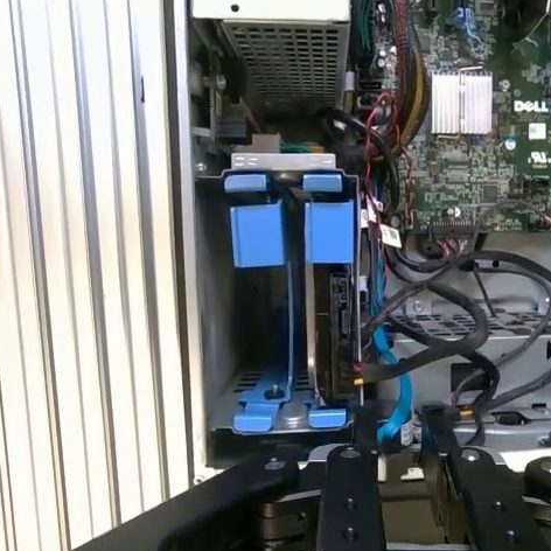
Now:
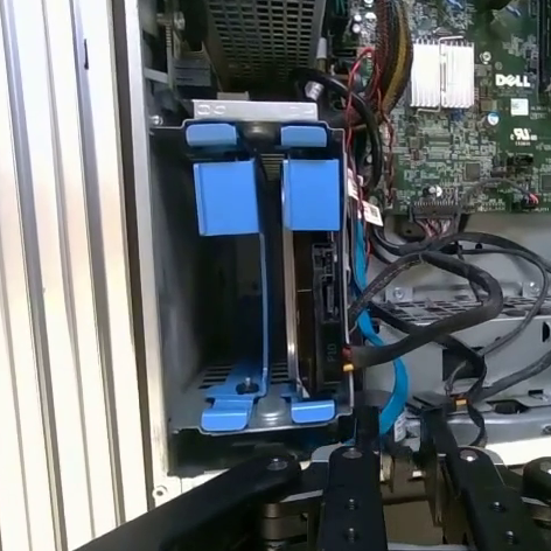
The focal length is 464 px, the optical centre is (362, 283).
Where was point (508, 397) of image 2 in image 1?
[512, 409]
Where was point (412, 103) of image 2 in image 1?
[433, 130]
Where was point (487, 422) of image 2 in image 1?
[487, 431]
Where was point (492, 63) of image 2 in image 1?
[510, 90]
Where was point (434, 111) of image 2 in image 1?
[454, 137]
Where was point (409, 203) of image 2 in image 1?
[428, 223]
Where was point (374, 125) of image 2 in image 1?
[391, 159]
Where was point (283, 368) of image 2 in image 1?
[305, 376]
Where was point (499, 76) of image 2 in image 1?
[517, 102]
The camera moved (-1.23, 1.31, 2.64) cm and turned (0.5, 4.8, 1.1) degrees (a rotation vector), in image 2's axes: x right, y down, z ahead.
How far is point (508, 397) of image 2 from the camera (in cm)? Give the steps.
In image 1: (512, 409)
Lens distortion: small
With the camera's turn undone = (512, 409) rotated by (-0.5, -4.8, -1.1) degrees = (473, 408)
Shift in x = 473 - 508 = -35 px
Pixels from centre = 473 - 362 = 111 px
Depth = (focal length × move right - pixels from centre × move ahead) / shift = (464 × (-1.23) - 111 × 2.64) / (-35) = (-570.72 - 293.04) / (-35) = -863.76 / (-35) = 24.7 cm
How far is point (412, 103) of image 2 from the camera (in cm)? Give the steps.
In image 1: (433, 130)
Lens distortion: small
With the camera's turn undone = (433, 130) rotated by (-0.5, -4.8, -1.1) degrees = (391, 135)
Shift in y = 135 - 103 = 32 px
Pixels from centre = 135 - 283 = -148 px
Depth = (focal length × move down - pixels from centre × move ahead) / shift = (464 × 1.31 - (-148) × 2.64) / 32 = (607.84 - (-390.72)) / 32 = 998.56 / 32 = 31.2 cm
